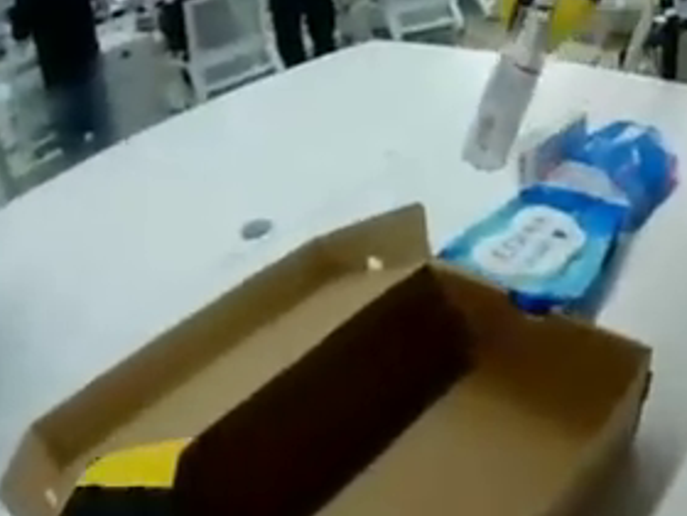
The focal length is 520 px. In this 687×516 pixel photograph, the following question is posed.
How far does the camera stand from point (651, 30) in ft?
6.170

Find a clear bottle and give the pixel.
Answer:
[499,114]

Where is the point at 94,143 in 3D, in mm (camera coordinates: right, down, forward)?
(-1425, -574, 2607)

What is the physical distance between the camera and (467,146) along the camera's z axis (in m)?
0.371

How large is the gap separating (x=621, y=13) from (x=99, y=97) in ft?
9.092

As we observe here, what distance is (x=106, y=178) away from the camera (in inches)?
33.23

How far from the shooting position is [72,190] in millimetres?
835

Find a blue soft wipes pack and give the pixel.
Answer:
(565, 224)

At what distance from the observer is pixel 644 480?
0.818ft

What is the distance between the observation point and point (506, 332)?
303 mm

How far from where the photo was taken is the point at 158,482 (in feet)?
0.317

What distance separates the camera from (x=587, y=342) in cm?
25.3

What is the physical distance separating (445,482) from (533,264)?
0.601 feet

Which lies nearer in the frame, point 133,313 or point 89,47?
point 133,313

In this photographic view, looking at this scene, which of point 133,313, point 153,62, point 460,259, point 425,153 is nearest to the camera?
point 460,259

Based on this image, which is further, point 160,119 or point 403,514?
point 160,119

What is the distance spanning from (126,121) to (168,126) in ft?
6.778

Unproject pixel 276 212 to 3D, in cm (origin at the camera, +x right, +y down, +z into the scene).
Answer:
(-8.1, -5.2, 61.2)

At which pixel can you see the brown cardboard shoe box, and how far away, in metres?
(430, 443), 0.315 metres

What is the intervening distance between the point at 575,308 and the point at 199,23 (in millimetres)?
2411
